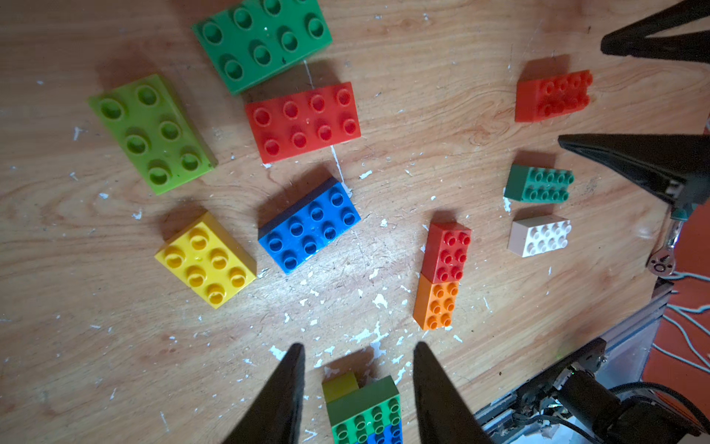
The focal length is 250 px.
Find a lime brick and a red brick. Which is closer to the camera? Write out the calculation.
Lime brick: pixel (152, 132), depth ≈ 12.4 cm
Red brick: pixel (303, 120), depth ≈ 14.7 cm
Depths: 12.4 < 14.7
Closer to the camera: lime brick
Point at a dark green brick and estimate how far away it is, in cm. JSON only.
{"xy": [263, 42], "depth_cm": 12.9}
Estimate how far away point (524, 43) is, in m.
0.21
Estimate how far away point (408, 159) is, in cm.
20.1
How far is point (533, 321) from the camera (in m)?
0.34
